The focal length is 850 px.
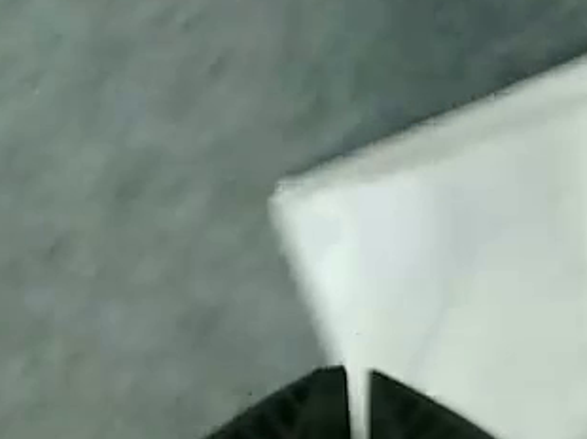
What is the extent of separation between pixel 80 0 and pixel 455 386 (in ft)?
0.556

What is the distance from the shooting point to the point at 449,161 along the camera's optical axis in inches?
10.32

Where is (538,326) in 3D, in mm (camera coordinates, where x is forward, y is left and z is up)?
(256, -75, -33)

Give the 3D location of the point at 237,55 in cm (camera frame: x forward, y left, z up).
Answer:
(27.5, 1.7, 5.1)

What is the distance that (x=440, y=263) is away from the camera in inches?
10.27

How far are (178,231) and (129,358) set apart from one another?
0.139 ft

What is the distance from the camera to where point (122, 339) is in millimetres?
275

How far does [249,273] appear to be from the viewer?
10.63 inches

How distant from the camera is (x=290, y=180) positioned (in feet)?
0.885

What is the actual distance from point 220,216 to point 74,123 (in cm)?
5.5

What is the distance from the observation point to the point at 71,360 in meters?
0.277

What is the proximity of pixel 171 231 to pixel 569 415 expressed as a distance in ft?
0.447

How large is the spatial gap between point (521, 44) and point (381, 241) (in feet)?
0.247

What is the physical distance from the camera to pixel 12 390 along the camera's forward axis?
280mm

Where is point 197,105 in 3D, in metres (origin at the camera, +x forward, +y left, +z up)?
(0.276, 0.030, 0.036)

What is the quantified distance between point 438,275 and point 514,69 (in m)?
0.068

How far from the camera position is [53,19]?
0.935ft

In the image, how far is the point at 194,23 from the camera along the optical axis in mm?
278
